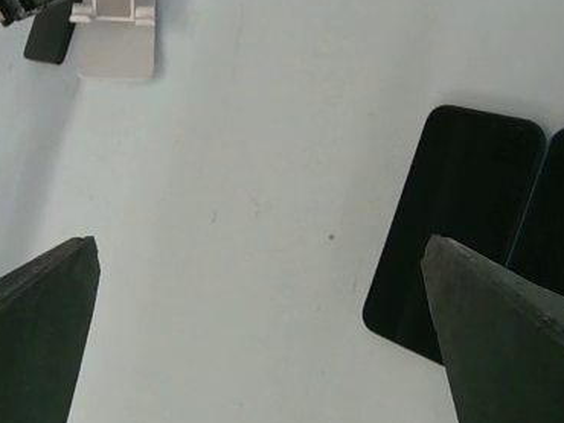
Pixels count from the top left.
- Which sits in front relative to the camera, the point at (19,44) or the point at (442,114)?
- the point at (442,114)
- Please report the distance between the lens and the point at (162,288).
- 48.4 cm
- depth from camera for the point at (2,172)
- 64.7 cm
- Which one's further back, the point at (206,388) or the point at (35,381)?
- the point at (206,388)
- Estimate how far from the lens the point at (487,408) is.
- 11.3 cm
